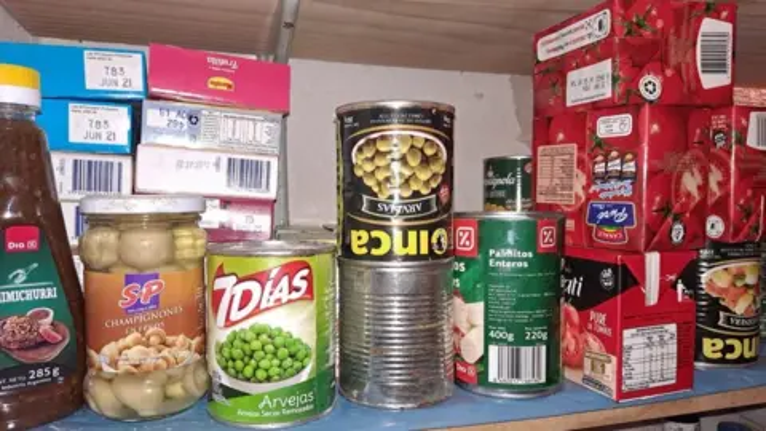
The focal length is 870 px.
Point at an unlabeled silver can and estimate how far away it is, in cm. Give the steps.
Location: (396, 332)
Edge pixels: (393, 262), (398, 407)
Apparent span = √((398 - 393)² + (407 - 262)²) = 145 px
Real span ≈ 9.4 cm
Depth = focal length · real span / apparent span = 870 · 9.4 / 145 = 56.4 cm
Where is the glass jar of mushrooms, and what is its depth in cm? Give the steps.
Location: (144, 304)
Edge pixels: (142, 197), (144, 419)
Apparent span = √((144 - 142)² + (419 - 197)²) = 222 px
Real span ≈ 13.7 cm
Depth = focal length · real span / apparent span = 870 · 13.7 / 222 = 53.7 cm
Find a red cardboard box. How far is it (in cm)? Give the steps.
Location: (629, 321)
Edge pixels: (616, 253), (642, 396)
Apparent span = √((642 - 616)² + (396 - 253)²) = 145 px
Real span ≈ 9.9 cm
Depth = focal length · real span / apparent span = 870 · 9.9 / 145 = 59.4 cm
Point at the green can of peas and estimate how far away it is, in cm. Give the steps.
Location: (272, 332)
Edge pixels: (268, 427), (273, 241)
Apparent span = √((273 - 268)² + (427 - 241)²) = 186 px
Real span ≈ 11.4 cm
Depth = focal length · real span / apparent span = 870 · 11.4 / 186 = 53.3 cm
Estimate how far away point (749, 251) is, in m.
0.641
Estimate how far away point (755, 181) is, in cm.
63.7
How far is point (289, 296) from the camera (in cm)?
53.1
